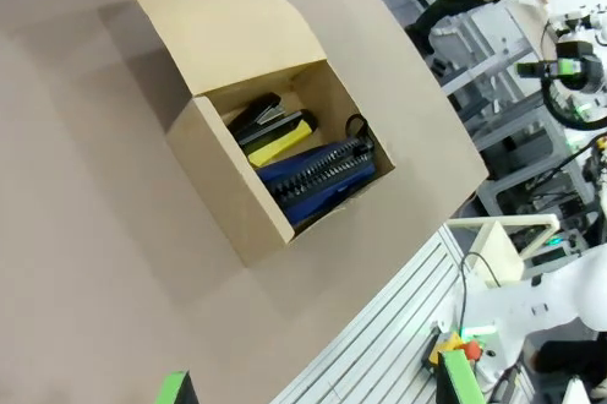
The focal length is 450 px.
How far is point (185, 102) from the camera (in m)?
0.523
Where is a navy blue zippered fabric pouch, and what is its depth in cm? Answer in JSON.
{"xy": [327, 175], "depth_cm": 49.6}
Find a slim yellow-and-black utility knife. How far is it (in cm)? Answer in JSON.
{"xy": [280, 142], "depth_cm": 58.4}
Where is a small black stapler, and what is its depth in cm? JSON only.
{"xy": [252, 113], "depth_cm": 56.1}
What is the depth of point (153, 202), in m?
0.462
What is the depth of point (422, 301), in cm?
89.8
